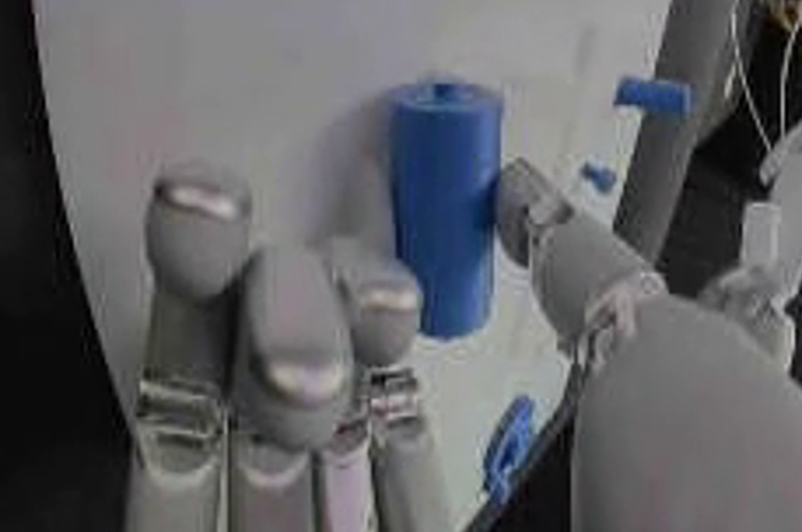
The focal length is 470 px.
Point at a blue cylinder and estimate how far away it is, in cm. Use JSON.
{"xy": [446, 134], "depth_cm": 13.3}
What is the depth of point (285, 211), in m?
0.128
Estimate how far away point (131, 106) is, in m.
0.084
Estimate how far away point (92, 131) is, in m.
0.079
